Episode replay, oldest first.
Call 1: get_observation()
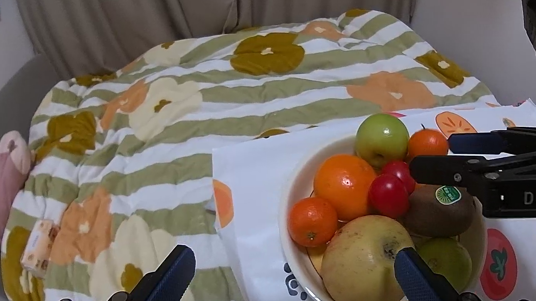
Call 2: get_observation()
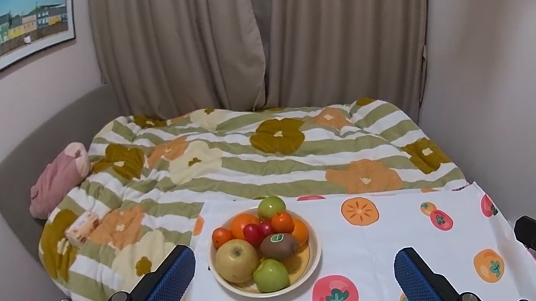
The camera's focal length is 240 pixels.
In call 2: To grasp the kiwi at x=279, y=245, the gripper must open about 2.0 inches.
